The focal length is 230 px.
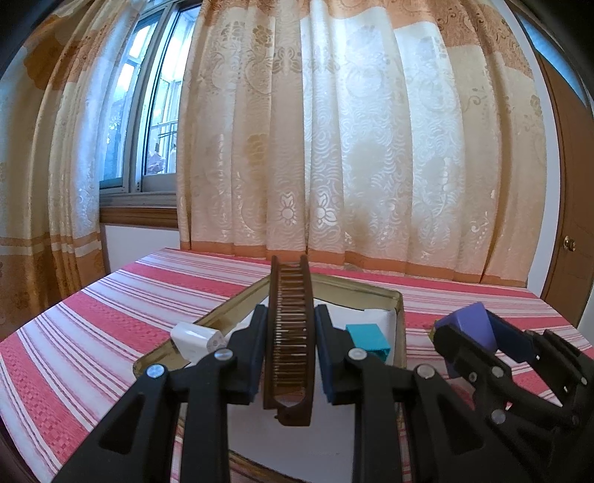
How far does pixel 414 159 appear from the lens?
0.433m

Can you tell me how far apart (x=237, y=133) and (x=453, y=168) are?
50.1cm

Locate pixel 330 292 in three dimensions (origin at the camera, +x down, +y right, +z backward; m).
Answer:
(0.060, 0.064, -0.354)

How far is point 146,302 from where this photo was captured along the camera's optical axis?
0.998ft

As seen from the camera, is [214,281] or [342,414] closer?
[342,414]

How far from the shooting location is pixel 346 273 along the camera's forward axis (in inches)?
19.94

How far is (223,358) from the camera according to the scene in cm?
7.6

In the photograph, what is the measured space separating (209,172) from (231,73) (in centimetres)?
25.3

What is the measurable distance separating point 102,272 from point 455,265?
46.51 inches

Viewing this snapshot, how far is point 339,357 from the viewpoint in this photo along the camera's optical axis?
0.078m

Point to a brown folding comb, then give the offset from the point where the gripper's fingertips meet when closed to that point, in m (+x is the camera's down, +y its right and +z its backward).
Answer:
(291,334), offset (0.004, 0.001, 0.025)

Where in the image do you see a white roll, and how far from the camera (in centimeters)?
(197,340), 15.9 centimeters

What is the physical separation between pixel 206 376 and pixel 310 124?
49.3 cm

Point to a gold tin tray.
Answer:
[399,316]

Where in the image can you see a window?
(156,122)

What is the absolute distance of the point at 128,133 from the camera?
60.0 centimetres

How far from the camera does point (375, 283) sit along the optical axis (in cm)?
46.0

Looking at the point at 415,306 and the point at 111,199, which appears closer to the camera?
the point at 415,306

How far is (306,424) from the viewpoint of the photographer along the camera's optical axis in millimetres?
83

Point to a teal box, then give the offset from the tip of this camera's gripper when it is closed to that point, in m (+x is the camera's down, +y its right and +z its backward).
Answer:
[368,336], offset (0.036, 0.067, -0.049)

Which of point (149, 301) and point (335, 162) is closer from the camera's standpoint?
point (149, 301)

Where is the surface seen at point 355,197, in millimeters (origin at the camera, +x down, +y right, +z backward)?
(-129, 147, -489)
